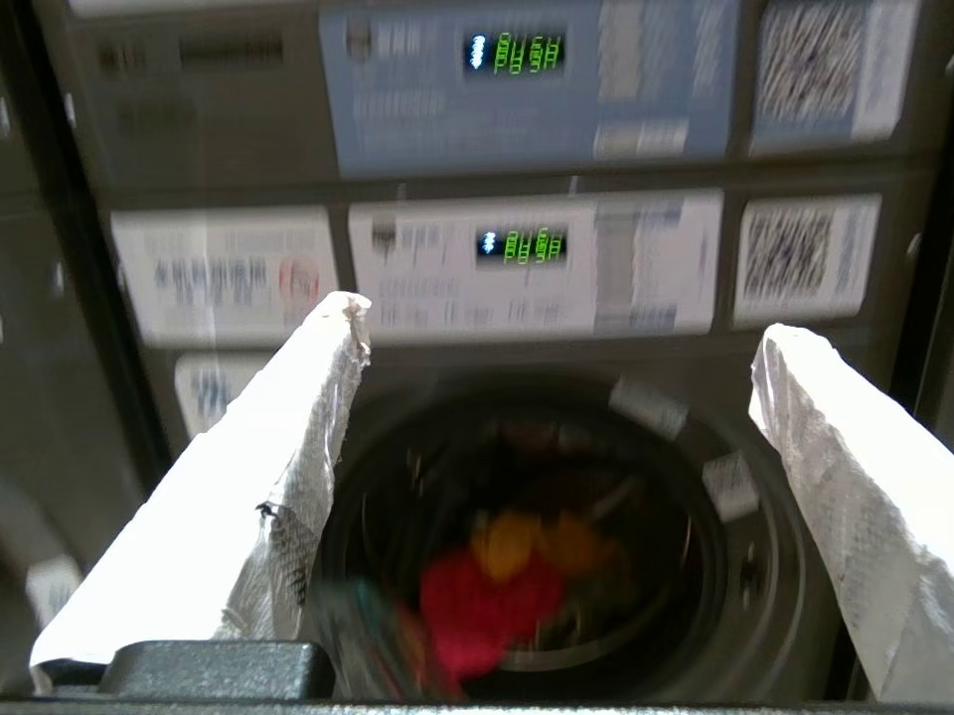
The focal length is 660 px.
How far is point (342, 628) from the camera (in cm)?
69.3
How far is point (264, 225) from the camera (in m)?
0.47
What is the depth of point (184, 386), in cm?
54.2
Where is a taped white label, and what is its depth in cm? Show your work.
Location: (230, 266)
Opposite edges: (126, 281), (336, 274)
Size in the image = √((336 − 126)² + (281 − 274)²) = 210 px
Real size ≈ 16.7 cm
Depth = focal length × real size ÷ size in the image = 660 × 16.7 ÷ 210 = 52.5 cm
